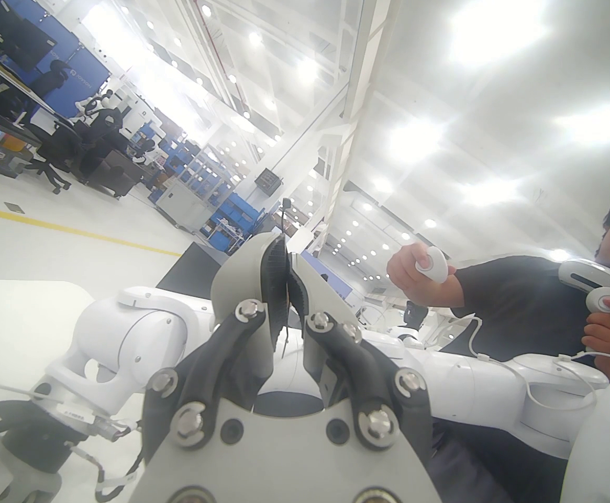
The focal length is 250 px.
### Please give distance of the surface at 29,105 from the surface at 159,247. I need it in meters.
The straight-line distance between the surface at 29,105 and the surface at 159,247 is 2.09 m.

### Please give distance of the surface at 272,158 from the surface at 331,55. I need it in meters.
The straight-line distance between the surface at 272,158 and the surface at 331,55 is 2.26 m.

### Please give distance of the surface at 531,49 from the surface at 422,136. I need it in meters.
The straight-line distance between the surface at 531,49 and the surface at 422,136 is 1.90 m.

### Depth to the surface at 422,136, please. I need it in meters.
The surface at 422,136 appears at a camera distance of 4.38 m.

